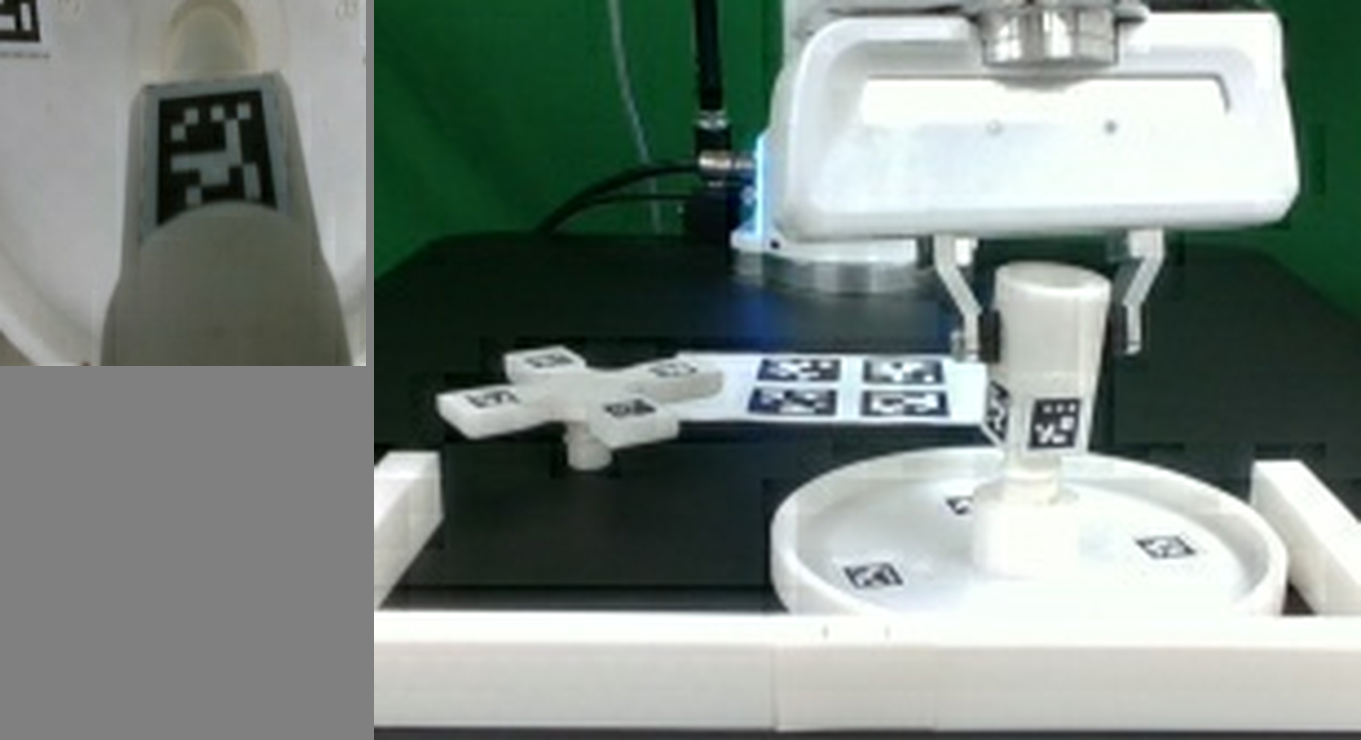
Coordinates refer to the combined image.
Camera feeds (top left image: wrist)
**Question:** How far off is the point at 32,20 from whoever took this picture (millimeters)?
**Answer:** 152 millimeters.

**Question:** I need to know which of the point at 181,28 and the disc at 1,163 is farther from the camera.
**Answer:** The disc at 1,163 is further away.

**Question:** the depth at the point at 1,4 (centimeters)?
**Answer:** I'd estimate 15.1 centimeters.

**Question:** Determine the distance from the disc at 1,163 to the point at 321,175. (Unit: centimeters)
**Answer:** Straight line: 11.2 centimeters.

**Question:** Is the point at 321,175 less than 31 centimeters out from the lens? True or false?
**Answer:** True.

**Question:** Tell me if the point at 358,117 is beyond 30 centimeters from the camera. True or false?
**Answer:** False.

